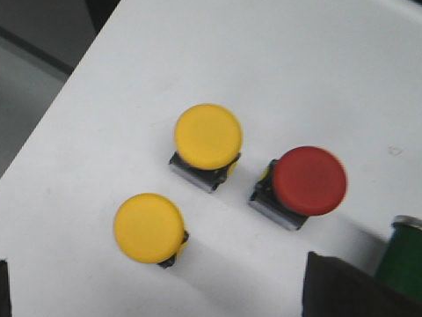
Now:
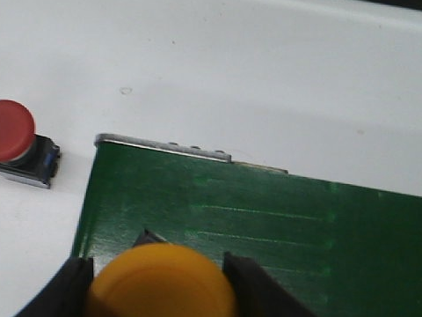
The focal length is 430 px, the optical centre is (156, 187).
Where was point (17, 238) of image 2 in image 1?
[244, 269]
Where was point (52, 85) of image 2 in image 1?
[317, 121]
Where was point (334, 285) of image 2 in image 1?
out of view
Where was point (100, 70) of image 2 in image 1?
[373, 120]
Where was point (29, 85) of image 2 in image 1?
[293, 114]
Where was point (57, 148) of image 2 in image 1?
hidden
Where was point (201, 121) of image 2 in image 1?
out of view
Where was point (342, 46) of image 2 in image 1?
out of view
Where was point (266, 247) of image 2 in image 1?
out of view
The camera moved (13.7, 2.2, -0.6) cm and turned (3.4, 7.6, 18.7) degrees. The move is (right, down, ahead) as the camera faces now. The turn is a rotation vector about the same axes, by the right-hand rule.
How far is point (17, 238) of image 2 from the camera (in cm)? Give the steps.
Same point in image 1: (244, 269)
Lens distortion: small
Corrected for the turn = (244, 269) rotated by (-3.4, -7.6, -18.7) degrees = (213, 270)
Disparity in x = 213 − 17 = 196 px
Pixels from centre = 213 − 156 = 57 px
Depth = (focal length × move right − pixels from centre × move ahead) / disparity = (430 × 13.7 − 57 × (-0.6)) / 196 = (5891 − (-34.2)) / 196 = 5925.2 / 196 = 30.2 cm
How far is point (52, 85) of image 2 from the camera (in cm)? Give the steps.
Same point in image 1: (317, 121)
Lens distortion: small
Corrected for the turn = (317, 121) rotated by (-3.4, -7.6, -18.7) degrees = (231, 112)
Disparity in x = 231 − 52 = 179 px
Pixels from centre = 231 − 156 = 75 px
Depth = (focal length × move right − pixels from centre × move ahead) / disparity = (430 × 13.7 − 75 × (-0.6)) / 179 = (5891 − (-45)) / 179 = 5936 / 179 = 33.2 cm
